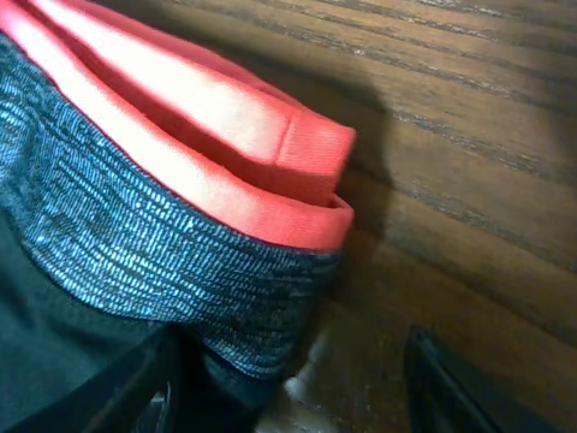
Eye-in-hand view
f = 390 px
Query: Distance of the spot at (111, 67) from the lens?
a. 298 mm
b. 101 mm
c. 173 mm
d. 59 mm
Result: b
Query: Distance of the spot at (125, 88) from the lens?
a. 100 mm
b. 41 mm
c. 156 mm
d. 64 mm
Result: a
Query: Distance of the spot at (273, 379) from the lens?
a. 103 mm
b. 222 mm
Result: a
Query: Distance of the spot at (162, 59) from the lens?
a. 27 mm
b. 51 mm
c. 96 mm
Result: c
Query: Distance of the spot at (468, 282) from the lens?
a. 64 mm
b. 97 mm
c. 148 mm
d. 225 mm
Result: b
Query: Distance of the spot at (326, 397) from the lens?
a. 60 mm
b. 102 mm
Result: b
